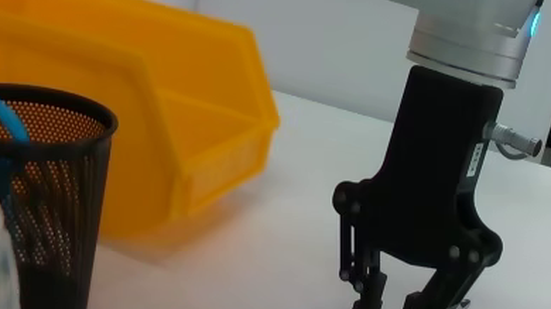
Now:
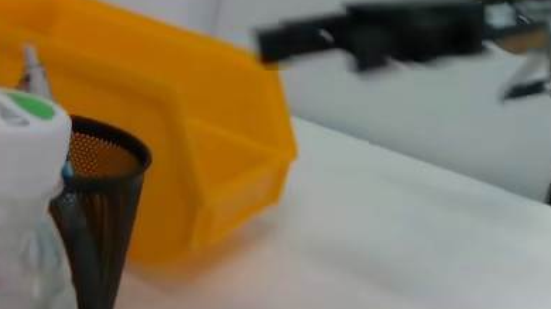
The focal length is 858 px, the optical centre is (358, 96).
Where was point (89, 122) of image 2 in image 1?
[54, 92]
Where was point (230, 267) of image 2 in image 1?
[216, 238]
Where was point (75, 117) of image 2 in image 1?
[39, 88]
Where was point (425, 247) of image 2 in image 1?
hidden
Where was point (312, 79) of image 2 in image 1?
[300, 54]
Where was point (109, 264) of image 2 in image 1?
[79, 234]
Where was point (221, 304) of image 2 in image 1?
[205, 274]
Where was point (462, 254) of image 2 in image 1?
hidden
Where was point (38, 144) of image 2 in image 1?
out of view
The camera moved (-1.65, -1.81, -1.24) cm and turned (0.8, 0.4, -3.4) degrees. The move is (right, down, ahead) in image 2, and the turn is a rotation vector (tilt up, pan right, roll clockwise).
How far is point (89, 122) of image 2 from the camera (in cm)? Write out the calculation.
Match in image 1: (54, 92)
Lens distortion: small
With the camera's turn undone = (54, 92) rotated by (-0.8, -0.4, 3.4) degrees = (48, 86)
Shift in x = 48 - 89 = -41 px
Pixels from centre = 48 - 358 = -310 px
Depth = (focal length × move right - pixels from centre × move ahead) / shift = (858 × (-1.65) - (-310) × (-1.24)) / (-41) = (-1415.7 - 384.4) / (-41) = -1800.1 / (-41) = 43.9 cm
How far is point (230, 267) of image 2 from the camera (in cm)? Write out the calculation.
Match in image 1: (216, 238)
Lens distortion: small
With the camera's turn undone = (216, 238) rotated by (-0.8, -0.4, 3.4) degrees = (201, 242)
Shift in x = 201 - 230 = -29 px
Pixels from centre = 201 - 358 = -157 px
Depth = (focal length × move right - pixels from centre × move ahead) / shift = (858 × (-1.65) - (-157) × (-1.24)) / (-29) = (-1415.7 - 194.68) / (-29) = -1610.38 / (-29) = 55.5 cm
